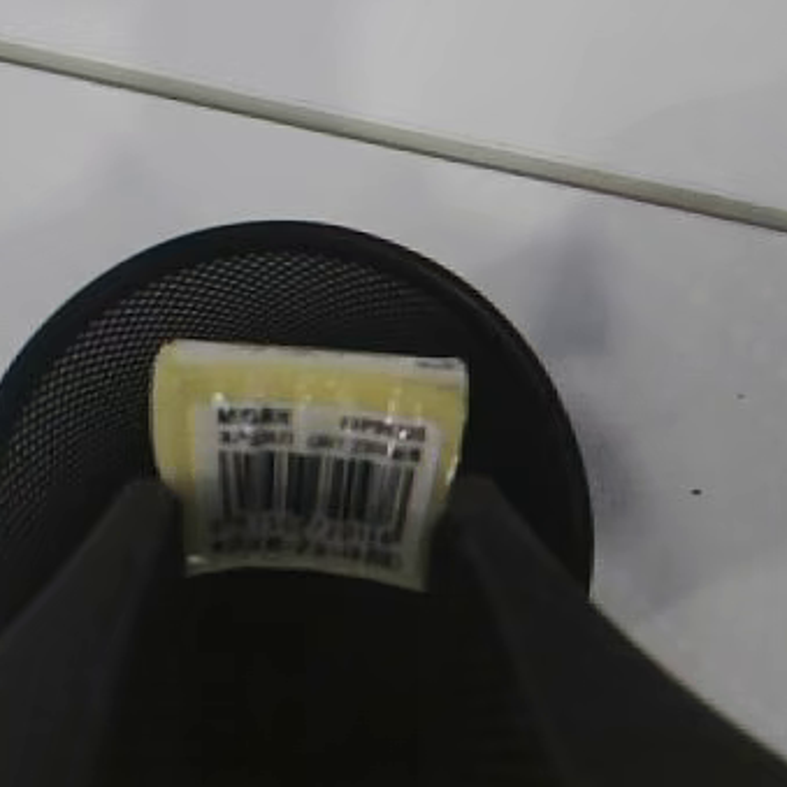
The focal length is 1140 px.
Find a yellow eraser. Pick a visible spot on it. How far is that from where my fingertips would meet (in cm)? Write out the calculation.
Where the fingertips would meet: at (300, 513), depth ≈ 12.1 cm
Yellow eraser: at (307, 444), depth ≈ 11.1 cm
Ahead = object depth - fingertip depth = 11.1 - 12.1 = -1.0 cm
Right of the fingertips ≈ 0.1 cm
Down from the fingertips ≈ -0.9 cm
Straight-line distance = √(ahead² + right² + down²) = √((-1.0)² + 0.1² + (-0.9)²) = 1.3 cm
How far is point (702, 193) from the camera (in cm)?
26.6
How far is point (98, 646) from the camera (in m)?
0.08
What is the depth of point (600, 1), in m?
0.28
